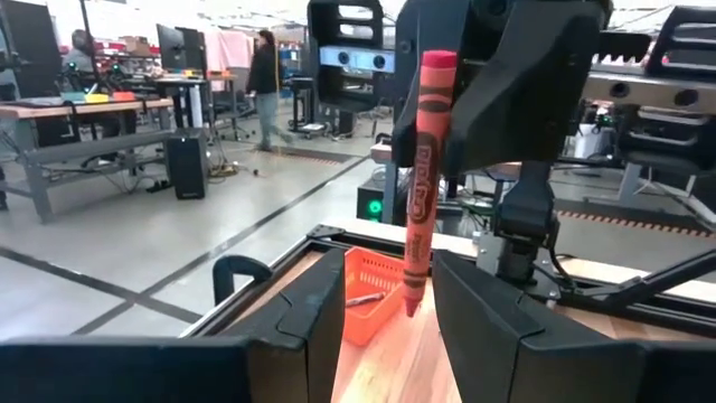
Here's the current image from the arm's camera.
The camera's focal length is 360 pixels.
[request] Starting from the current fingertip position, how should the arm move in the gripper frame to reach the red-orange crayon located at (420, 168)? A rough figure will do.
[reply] Right by 1 centimeter, then up by 3 centimeters, then forward by 0 centimeters
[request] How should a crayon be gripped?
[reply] Hold it gently around the middle, since too much force could snap it.
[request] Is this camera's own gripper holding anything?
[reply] It doesn't clearly hold anything; the crayon between its fingers appears to be held from above by another gripper.
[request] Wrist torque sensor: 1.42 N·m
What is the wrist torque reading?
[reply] 1.42 N·m
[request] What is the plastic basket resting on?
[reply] A wooden surface.
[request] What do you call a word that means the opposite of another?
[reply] An antonym.
